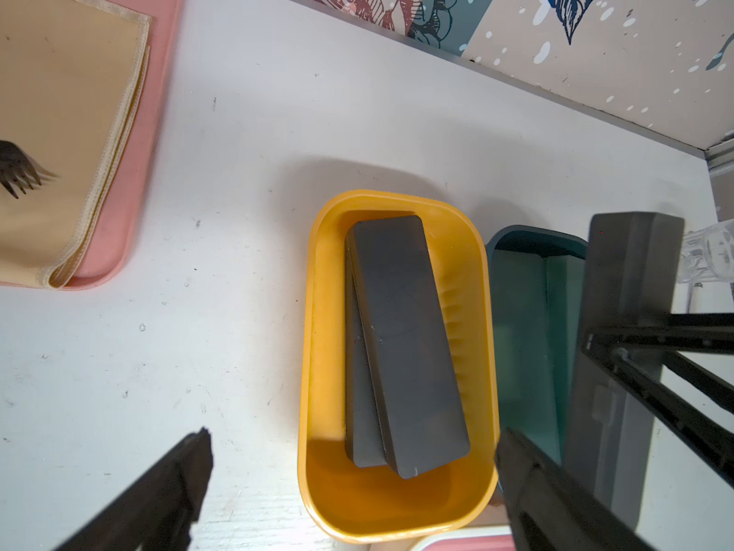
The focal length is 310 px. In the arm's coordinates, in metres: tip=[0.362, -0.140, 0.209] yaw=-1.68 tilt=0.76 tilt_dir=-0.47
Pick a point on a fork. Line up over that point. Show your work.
Fork: at (10, 165)
Going straight down, the gripper lands at: (284, 381)
Offset right in the image ≈ -0.216 m
Offset up in the image ≈ 0.155 m
Image right, in the arm's axes = (cos(yaw), sin(yaw)) = (cos(-1.68), sin(-1.68)) = (-0.109, -0.994)
Image up, in the arm's axes = (-sin(yaw), cos(yaw)) = (0.994, -0.109)
Move = offset right × image right + offset up × image up = -0.216 × (-0.109, -0.994) + 0.155 × (0.994, -0.109) = (0.178, 0.198) m
Target = tip + move = (0.362, -0.140) + (0.178, 0.198) = (0.540, 0.058) m
Length of the move = √(0.178² + 0.198²) = 0.266 m
Already lined up (within 0.02 m)? 0.266 ≥ 0.02, so no
